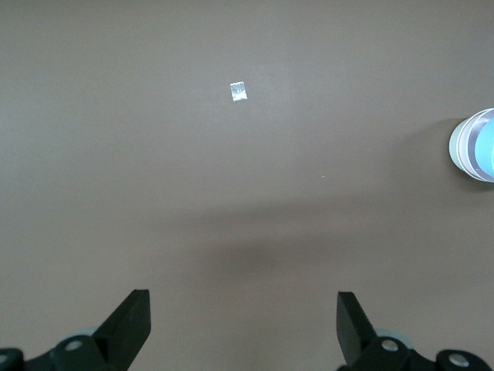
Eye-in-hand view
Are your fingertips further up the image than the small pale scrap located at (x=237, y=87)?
No.
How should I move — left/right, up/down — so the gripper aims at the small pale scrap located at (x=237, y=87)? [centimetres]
Roughly 3.6cm left and 18.2cm up.
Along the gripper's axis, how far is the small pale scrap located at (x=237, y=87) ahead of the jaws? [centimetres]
39.7cm from the fingertips.
